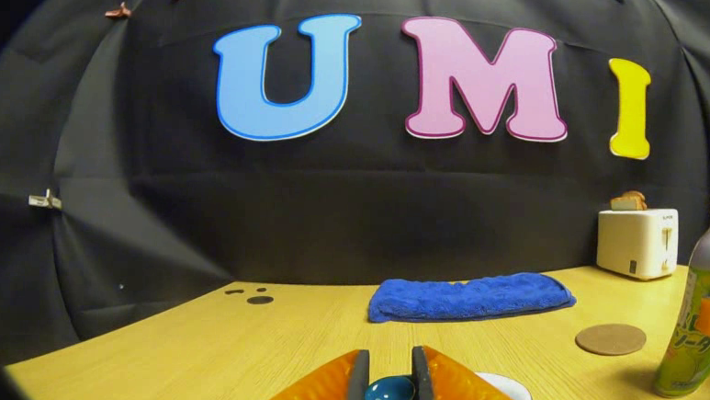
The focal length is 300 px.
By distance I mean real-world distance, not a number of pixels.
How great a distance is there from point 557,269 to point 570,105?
0.455 metres

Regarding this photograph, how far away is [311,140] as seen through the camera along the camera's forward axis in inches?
23.13

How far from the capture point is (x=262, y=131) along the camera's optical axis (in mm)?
585

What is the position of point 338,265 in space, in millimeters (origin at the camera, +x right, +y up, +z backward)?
(-38, -161, -627)

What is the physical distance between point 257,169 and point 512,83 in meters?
0.589

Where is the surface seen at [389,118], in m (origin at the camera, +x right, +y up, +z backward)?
(0.067, 0.188, -0.569)

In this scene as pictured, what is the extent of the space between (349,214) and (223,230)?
0.988 feet

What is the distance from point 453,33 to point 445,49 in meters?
0.056

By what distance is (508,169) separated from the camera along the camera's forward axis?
1.828 ft

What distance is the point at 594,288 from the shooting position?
40.1cm

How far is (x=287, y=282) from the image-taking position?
0.652 metres

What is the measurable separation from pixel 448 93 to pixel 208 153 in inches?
21.20

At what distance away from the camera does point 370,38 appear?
55.2cm

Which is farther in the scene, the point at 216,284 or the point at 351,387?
the point at 216,284

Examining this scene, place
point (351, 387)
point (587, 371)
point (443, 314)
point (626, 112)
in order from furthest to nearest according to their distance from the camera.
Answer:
point (626, 112)
point (443, 314)
point (587, 371)
point (351, 387)

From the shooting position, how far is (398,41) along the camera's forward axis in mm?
547

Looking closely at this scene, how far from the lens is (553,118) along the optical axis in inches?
20.47

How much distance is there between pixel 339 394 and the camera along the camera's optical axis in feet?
0.293

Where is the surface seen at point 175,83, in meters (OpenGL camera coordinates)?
(-0.463, 0.339, -0.592)

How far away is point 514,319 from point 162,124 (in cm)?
87.5

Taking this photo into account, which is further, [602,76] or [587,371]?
[602,76]

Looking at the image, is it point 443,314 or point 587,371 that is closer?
point 587,371

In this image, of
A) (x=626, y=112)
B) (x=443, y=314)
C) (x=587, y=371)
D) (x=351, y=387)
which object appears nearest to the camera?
(x=351, y=387)
